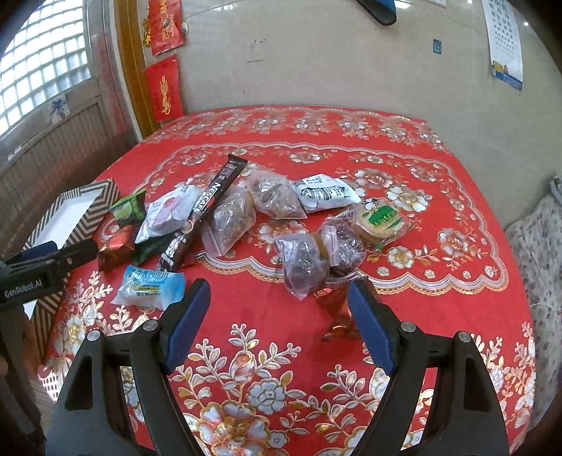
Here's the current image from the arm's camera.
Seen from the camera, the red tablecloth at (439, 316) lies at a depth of 140 mm.
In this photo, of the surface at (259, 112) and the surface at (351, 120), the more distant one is the surface at (259, 112).
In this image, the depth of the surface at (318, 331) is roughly 151 mm.
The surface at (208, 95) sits 625 mm from the camera.
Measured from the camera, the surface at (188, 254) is 211 mm away.
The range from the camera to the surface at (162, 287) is 158 mm.
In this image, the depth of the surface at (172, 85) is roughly 593 mm.
